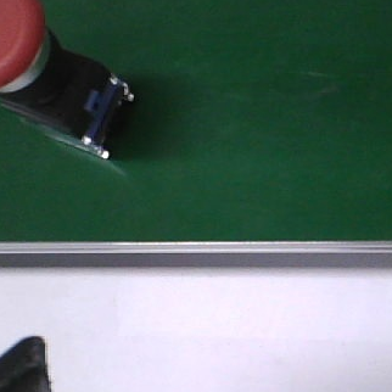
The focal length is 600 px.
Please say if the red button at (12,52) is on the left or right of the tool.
left

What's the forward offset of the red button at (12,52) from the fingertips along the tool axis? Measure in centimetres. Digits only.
8.0

